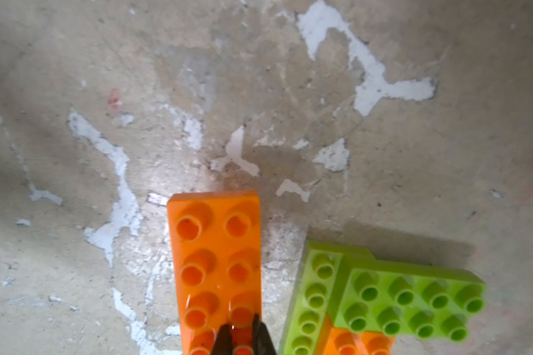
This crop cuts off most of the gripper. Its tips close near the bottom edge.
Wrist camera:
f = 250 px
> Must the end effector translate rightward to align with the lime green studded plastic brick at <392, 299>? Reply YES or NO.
YES
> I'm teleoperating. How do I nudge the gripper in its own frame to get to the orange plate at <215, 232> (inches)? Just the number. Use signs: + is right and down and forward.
-0.4, -1.5, 0.4
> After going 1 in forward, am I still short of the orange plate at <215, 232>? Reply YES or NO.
NO
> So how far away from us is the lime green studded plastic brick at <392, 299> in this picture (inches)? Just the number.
4.4
